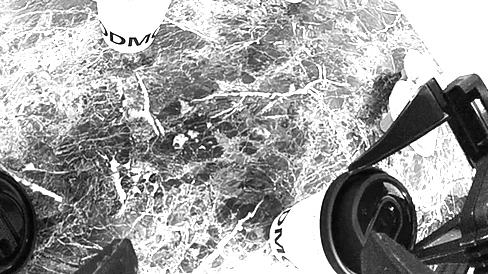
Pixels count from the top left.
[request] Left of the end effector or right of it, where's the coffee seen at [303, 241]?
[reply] right
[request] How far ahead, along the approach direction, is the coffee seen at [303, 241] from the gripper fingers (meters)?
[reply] about 0.074 m
